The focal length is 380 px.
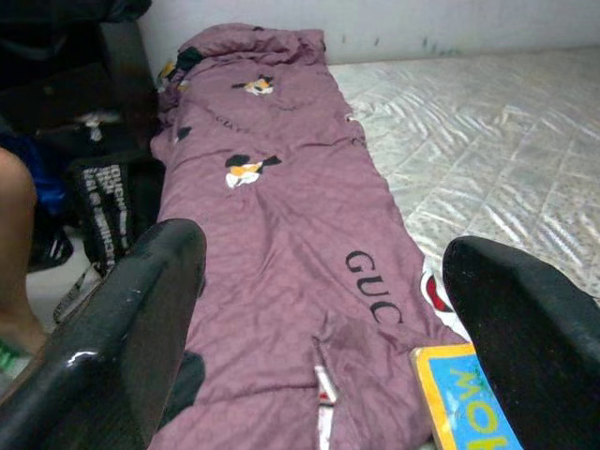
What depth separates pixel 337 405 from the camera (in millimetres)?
359

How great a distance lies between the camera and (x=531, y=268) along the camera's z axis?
73mm

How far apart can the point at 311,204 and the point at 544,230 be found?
0.39 m

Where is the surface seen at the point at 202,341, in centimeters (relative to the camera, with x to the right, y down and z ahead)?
(-12.0, 14.0, 45.7)

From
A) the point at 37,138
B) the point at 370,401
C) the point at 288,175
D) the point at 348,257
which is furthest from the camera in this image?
the point at 37,138

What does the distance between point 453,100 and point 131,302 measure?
1.14 metres

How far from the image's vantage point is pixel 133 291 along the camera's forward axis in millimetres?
65

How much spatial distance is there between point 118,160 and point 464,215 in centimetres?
80.9

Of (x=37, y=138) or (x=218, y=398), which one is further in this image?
(x=37, y=138)

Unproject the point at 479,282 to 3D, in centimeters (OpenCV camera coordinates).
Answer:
(4.0, 1.3, 8.5)

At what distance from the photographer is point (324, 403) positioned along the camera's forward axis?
0.37 metres

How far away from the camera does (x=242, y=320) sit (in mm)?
483

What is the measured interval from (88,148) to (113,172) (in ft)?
0.43

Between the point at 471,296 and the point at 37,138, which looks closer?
the point at 471,296

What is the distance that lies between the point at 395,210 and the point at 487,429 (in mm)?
355

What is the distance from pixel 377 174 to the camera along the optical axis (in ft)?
2.40

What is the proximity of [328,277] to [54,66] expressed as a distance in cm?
79.4

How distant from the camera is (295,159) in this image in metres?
0.78

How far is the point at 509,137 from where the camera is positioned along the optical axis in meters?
0.89

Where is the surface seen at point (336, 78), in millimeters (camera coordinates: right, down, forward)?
(108, -467, 1214)

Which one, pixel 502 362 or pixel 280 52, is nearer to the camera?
pixel 502 362

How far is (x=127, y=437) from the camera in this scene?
63 millimetres

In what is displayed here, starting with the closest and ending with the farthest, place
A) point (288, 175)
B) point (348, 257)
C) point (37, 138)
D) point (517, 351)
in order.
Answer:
point (517, 351) < point (348, 257) < point (288, 175) < point (37, 138)
